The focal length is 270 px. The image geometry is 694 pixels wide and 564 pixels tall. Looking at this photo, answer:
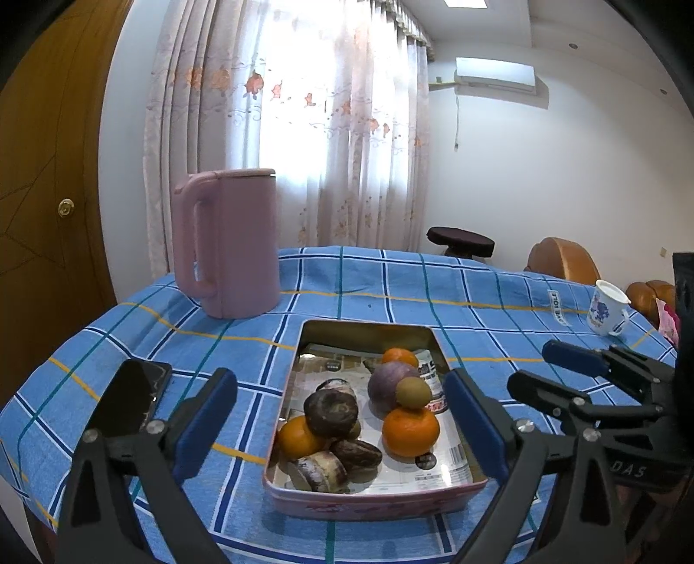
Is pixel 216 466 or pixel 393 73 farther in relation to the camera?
pixel 393 73

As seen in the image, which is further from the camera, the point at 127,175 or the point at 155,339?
the point at 127,175

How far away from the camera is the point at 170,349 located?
28.1 centimetres

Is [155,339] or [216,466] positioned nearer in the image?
[216,466]

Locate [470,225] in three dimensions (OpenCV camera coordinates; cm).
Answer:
(129.4, -69.7, 231.8)

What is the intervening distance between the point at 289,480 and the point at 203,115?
104.9cm

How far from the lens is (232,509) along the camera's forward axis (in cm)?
13.1

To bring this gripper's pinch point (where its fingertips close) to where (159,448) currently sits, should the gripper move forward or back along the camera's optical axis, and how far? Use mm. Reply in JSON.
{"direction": "back", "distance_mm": 75}

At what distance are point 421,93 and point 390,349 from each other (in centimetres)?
258.6

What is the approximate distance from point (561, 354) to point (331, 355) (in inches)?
9.41

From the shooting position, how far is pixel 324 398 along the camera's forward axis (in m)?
0.182

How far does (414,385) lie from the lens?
0.633 ft

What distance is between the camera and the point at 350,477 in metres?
0.159

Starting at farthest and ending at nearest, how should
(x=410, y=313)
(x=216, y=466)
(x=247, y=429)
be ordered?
1. (x=410, y=313)
2. (x=247, y=429)
3. (x=216, y=466)

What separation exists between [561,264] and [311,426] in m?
1.569

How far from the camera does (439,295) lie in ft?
1.494

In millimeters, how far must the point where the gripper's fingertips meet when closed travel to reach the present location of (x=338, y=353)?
179

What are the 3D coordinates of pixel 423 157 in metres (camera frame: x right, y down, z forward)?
(0.783, -1.297, 2.148)

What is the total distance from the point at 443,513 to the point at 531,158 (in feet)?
9.043

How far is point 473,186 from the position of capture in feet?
7.141

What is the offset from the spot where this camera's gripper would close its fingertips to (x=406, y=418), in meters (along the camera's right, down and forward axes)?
(0.052, 0.060, 0.056)

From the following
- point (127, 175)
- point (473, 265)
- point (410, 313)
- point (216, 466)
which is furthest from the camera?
point (127, 175)

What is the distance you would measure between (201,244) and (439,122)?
106.42 inches

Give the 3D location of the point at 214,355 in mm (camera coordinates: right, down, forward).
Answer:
(-148, 70, 284)

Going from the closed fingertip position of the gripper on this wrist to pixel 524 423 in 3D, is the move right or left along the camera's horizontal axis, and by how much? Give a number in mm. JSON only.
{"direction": "right", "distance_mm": 62}

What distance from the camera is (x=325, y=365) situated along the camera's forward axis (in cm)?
29.0

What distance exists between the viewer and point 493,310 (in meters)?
0.433
